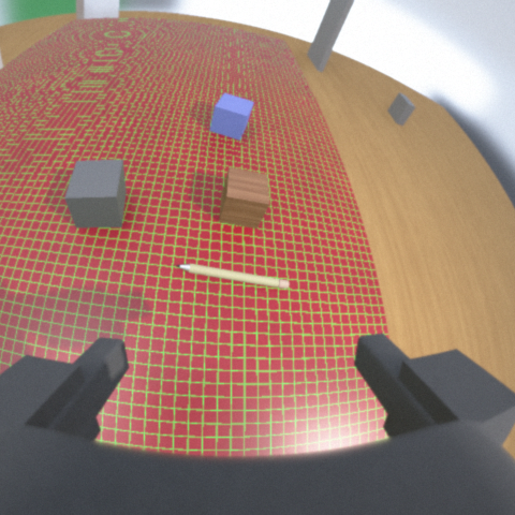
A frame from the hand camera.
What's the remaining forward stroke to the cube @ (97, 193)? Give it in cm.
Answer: 10
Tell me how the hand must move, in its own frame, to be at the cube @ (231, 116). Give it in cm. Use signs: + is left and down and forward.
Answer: [1, -16, 22]
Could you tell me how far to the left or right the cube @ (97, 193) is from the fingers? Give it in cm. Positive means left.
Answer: 11
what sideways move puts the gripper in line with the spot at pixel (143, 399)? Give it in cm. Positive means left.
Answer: 7
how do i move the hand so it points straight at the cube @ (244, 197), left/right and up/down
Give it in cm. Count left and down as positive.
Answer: [0, -6]
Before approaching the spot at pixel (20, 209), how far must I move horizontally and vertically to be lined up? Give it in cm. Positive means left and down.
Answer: [21, -6]
